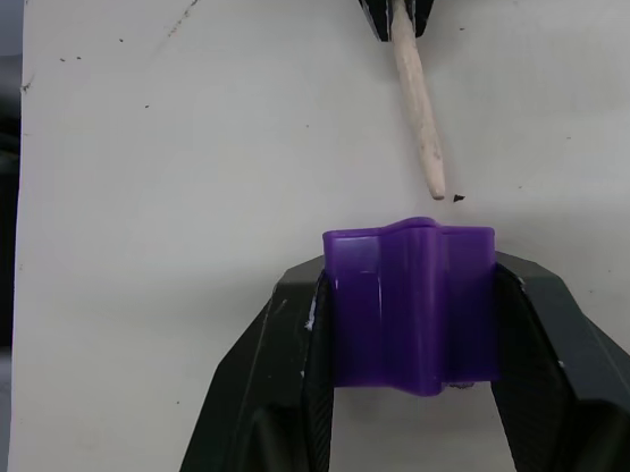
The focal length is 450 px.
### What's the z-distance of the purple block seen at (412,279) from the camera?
Measured from the camera, the purple block seen at (412,279) is 7.6 cm away.

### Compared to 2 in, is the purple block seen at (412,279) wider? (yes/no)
no

